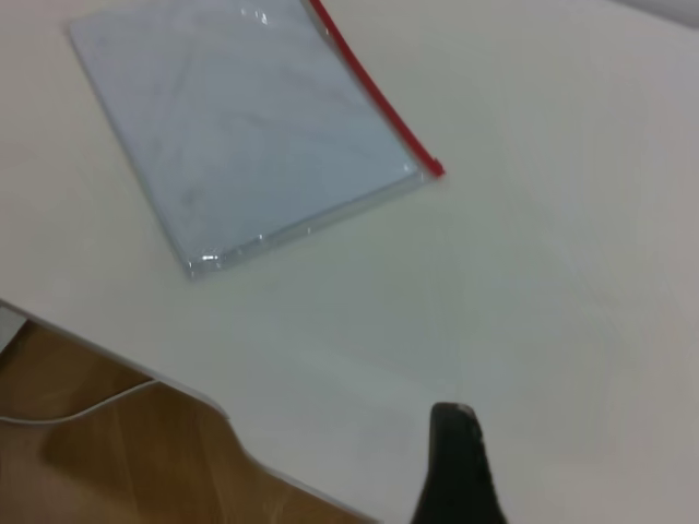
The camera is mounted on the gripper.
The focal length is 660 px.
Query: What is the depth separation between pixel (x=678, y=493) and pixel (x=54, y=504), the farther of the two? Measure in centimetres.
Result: 74.5
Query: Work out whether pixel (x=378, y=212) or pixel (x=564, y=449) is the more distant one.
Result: pixel (x=378, y=212)
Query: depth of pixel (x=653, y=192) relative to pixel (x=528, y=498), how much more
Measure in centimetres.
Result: 13.4
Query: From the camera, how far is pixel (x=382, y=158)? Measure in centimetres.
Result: 58.7
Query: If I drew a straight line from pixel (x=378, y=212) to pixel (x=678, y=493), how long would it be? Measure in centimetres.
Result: 30.3
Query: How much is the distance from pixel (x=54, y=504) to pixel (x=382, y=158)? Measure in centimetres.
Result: 98.4
